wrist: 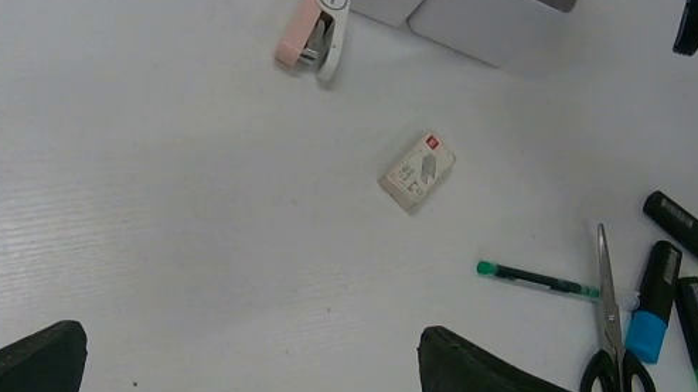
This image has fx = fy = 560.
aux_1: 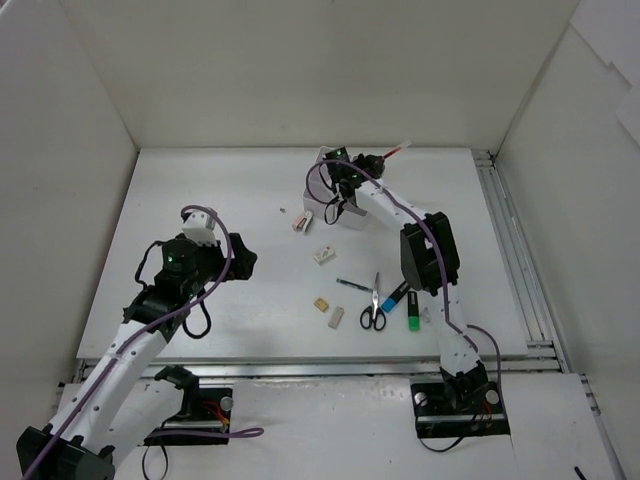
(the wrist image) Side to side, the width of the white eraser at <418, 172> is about 3.2cm.
